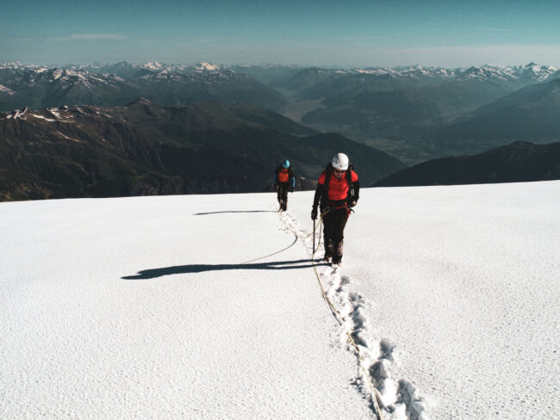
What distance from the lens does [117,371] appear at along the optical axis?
5121mm

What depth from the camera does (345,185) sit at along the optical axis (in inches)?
370

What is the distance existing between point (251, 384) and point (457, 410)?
9.11ft

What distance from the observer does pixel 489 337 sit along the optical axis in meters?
5.63

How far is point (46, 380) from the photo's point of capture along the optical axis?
16.2ft

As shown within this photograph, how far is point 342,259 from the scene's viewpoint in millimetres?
10062

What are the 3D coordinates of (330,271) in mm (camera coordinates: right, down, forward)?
(1407, 1720, 9102)

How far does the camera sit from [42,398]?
4559 mm

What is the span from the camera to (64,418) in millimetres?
4242

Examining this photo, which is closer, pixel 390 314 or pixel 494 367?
pixel 494 367

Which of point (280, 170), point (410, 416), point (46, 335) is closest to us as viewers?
point (410, 416)

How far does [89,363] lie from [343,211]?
6889 millimetres

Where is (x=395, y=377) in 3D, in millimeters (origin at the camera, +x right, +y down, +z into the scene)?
(1741, 2517, 4898)

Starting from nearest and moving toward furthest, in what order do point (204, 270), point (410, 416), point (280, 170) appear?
point (410, 416) → point (204, 270) → point (280, 170)

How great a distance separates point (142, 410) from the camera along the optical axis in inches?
172

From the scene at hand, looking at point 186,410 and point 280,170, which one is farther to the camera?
point 280,170

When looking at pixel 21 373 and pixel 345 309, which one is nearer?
pixel 21 373

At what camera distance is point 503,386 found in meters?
4.55

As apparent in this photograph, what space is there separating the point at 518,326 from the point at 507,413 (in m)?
2.33

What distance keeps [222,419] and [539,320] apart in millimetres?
5823

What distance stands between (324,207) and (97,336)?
20.8 feet

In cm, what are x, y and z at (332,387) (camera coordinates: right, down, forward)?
(77, 258, 473)

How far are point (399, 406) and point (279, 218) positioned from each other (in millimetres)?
13045
